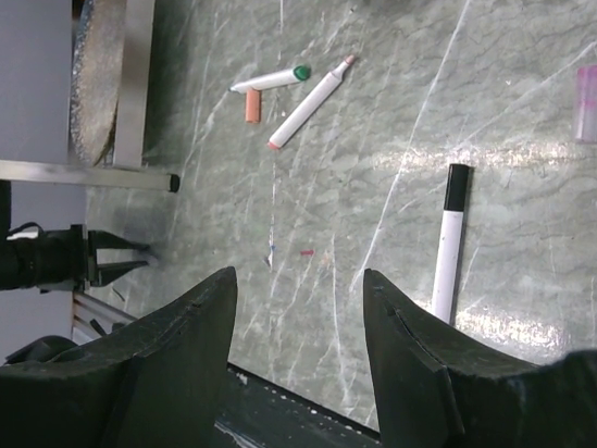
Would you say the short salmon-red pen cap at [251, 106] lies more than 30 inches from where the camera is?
no
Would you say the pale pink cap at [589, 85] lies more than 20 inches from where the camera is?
no
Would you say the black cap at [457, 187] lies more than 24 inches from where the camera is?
no
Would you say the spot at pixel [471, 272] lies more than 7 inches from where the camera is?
yes
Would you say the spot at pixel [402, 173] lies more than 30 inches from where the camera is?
no
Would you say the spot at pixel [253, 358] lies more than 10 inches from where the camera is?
yes
